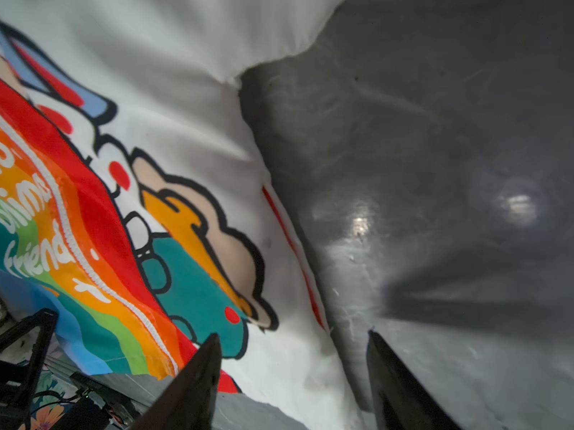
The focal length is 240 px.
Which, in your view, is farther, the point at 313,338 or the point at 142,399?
the point at 142,399

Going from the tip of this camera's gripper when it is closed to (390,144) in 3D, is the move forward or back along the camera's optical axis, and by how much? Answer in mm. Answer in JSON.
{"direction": "back", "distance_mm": 22}

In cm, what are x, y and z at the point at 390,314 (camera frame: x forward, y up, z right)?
(10.1, -3.8, 4.3)

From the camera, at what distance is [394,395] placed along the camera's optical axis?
0.07 meters

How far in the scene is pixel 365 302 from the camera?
10.4 cm

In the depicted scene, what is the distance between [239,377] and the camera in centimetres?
13.2

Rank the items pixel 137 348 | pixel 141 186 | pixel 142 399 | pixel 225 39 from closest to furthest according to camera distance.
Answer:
1. pixel 225 39
2. pixel 141 186
3. pixel 137 348
4. pixel 142 399

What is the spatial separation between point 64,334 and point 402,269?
0.34m

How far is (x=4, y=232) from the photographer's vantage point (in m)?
0.21

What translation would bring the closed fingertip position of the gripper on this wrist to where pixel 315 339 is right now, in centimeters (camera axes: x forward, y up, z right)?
(0.8, 0.0, 1.4)

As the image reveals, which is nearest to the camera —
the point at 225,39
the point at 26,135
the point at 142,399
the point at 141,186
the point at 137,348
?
the point at 225,39

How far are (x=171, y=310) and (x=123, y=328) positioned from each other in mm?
107

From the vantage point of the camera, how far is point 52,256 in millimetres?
189

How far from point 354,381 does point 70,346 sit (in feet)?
1.01

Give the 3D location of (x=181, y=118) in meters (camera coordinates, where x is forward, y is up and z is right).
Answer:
(0.069, 0.026, -0.031)

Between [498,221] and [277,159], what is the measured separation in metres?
0.07

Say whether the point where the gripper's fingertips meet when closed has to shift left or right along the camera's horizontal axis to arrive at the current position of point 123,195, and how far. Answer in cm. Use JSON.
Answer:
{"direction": "left", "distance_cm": 7.2}

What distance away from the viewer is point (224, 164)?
7.8 cm

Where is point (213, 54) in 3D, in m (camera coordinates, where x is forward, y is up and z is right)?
(0.061, 0.038, -0.019)

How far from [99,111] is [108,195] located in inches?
2.51

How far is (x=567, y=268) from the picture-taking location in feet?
0.23

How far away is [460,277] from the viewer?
0.08 m

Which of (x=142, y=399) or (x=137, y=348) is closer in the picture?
(x=137, y=348)

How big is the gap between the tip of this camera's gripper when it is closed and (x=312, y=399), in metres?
0.04

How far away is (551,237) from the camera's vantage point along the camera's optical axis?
69 millimetres

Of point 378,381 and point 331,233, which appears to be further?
point 331,233

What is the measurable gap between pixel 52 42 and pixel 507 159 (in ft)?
0.41
